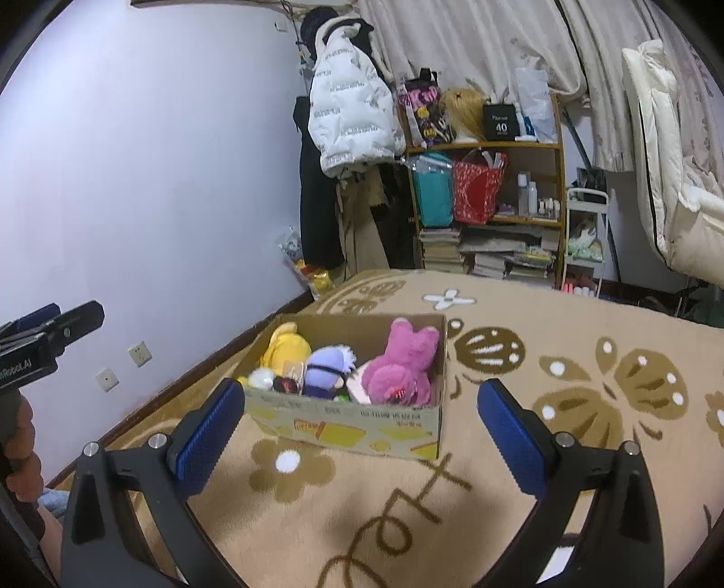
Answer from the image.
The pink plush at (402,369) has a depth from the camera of 29.2cm.
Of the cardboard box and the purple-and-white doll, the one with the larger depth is the purple-and-white doll.
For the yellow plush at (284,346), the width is 5.1cm.
